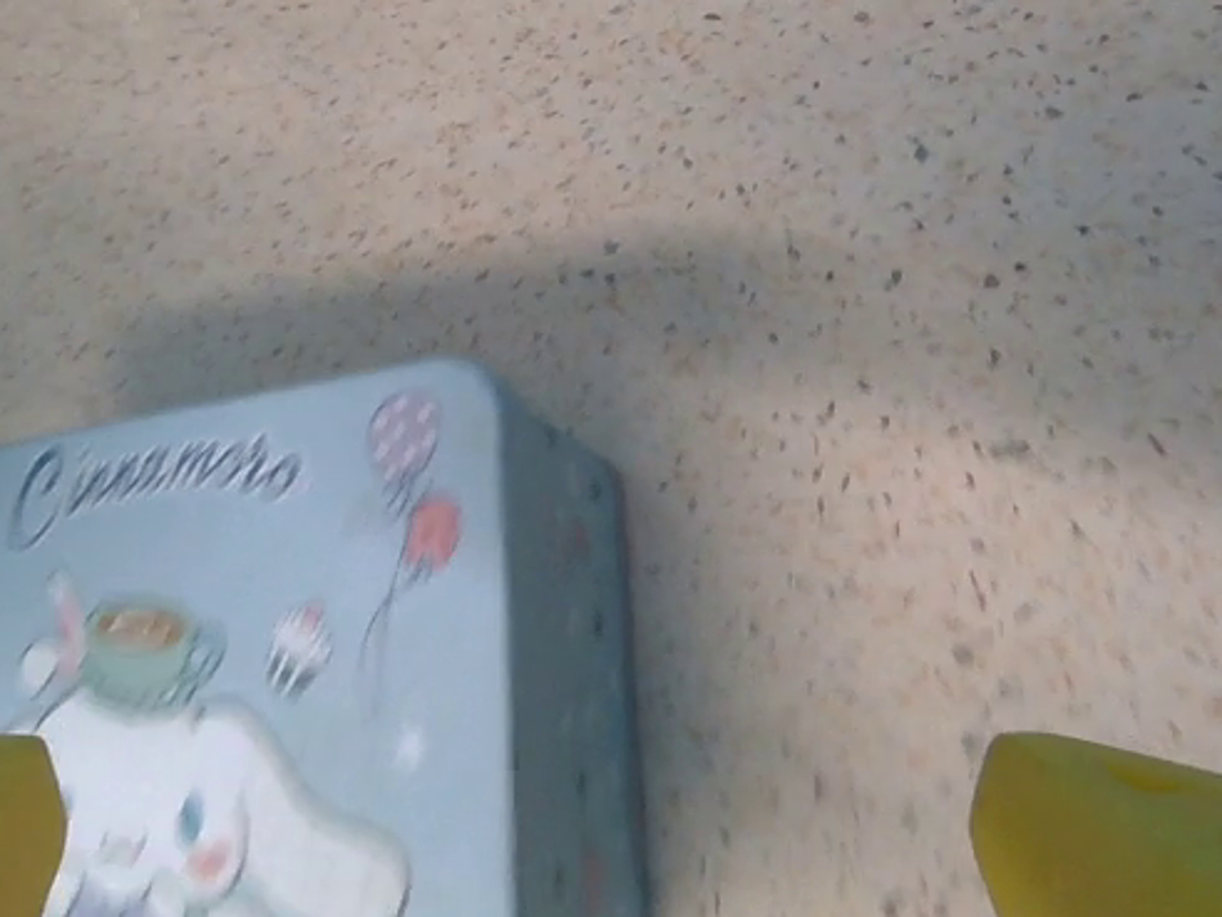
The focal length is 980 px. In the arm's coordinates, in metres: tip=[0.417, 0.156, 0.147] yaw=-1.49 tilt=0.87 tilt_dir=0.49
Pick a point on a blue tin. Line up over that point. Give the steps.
Blue tin: at (306, 629)
Where the gripper would land: (776, 759)
Offset right in the image: about -0.069 m
Offset up in the image: about 0.024 m
Image right, in the arm's axes = (cos(yaw), sin(yaw)) = (cos(-1.49), sin(-1.49)) = (0.081, -0.997)
Image up, in the arm's axes = (-sin(yaw), cos(yaw)) = (0.997, 0.081)
Move = offset right * image right + offset up * image up = -0.069 * (0.081, -0.997) + 0.024 * (0.997, 0.081) = (0.018, 0.071) m
Target = tip + move = (0.417, 0.156) + (0.018, 0.071) = (0.435, 0.227) m
Distance to move = sqrt(0.018^2 + 0.071^2) = 0.073 m
Lined up before moving (within 0.02 m)? 0.073 >= 0.02, so no
